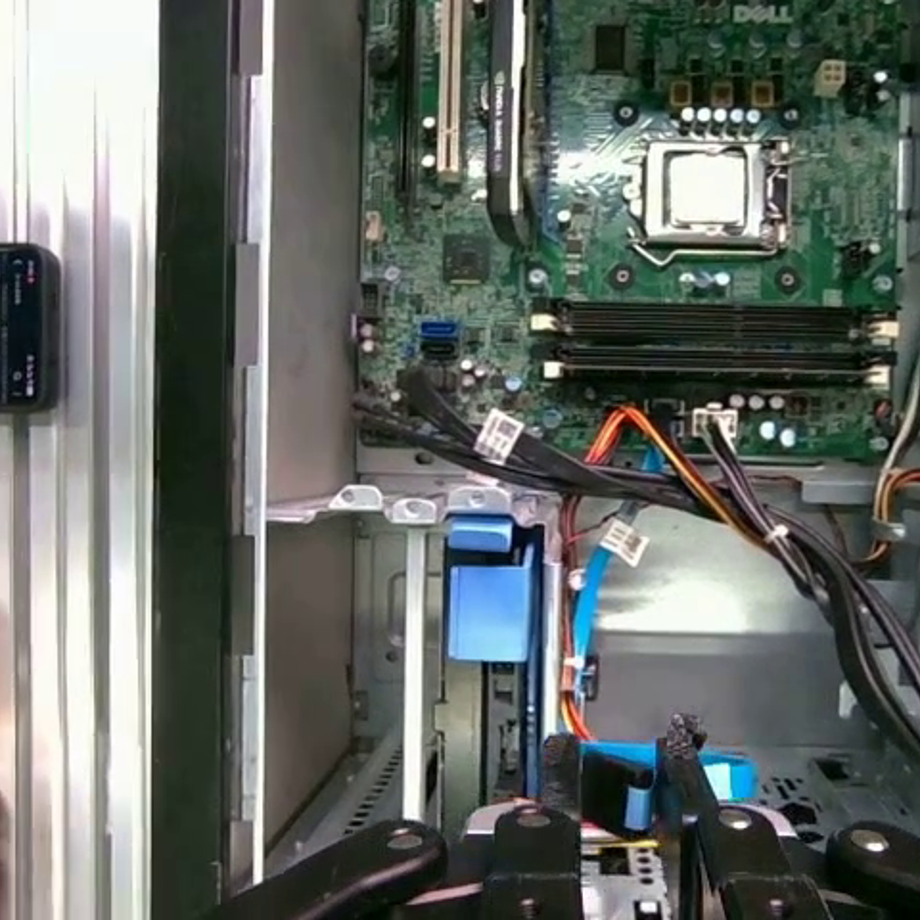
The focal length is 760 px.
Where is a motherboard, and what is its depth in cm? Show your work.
Pixel: (627, 200)
Edges: (365, 220), (896, 231)
Apparent size = √((896 − 365)² + (231 − 220)²) = 531 px
Real size ≈ 24.3 cm
Depth = focal length × real size ÷ apparent size = 760 × 24.3 ÷ 531 = 34.8 cm
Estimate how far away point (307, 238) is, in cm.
28.1
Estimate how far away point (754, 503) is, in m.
0.29
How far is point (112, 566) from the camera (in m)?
0.37
